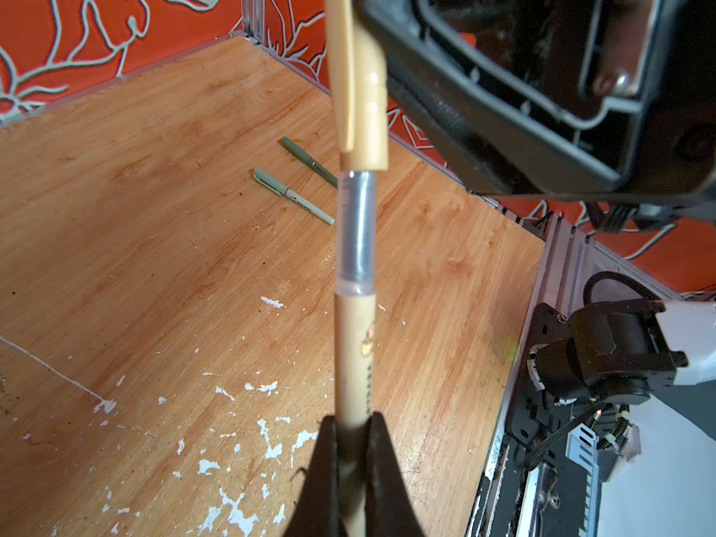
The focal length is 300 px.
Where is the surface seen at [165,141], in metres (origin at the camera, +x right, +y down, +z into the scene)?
(-0.283, -0.175, 0.428)

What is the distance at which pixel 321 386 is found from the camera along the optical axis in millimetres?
335

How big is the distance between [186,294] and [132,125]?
27.6 cm

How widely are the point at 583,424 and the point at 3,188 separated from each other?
29.89 inches

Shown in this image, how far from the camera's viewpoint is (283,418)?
0.312m

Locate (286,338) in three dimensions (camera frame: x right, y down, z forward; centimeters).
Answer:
(-8.3, 7.5, 34.9)

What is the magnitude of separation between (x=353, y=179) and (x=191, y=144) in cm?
46.6

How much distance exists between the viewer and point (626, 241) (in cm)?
56.5

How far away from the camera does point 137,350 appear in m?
0.303

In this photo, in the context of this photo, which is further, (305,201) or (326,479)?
(305,201)

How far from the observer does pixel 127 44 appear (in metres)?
0.468

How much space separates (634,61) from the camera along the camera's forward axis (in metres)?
0.076

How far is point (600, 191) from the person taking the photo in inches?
3.33

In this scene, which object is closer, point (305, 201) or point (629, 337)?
point (629, 337)

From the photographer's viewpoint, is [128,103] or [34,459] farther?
[128,103]

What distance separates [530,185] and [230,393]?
0.315 metres

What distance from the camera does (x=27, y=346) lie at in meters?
0.280

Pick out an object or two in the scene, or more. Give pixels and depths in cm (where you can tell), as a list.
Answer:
- dark green pen (308,160): 47.5 cm
- pale green pen (292,195): 43.6 cm
- tan pen cap (368,117)
